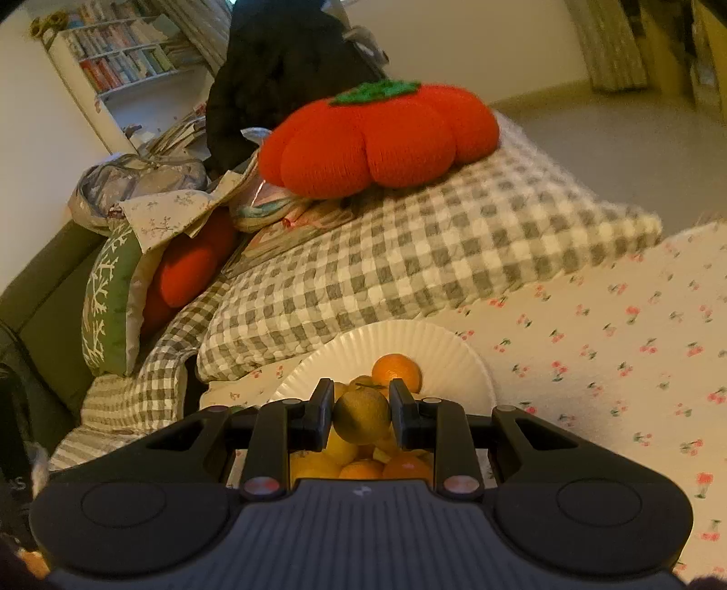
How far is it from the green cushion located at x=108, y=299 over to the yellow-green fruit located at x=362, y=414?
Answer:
55 centimetres
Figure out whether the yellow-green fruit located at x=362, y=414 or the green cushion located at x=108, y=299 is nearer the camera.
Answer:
the yellow-green fruit
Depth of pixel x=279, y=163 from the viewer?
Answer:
43 centimetres
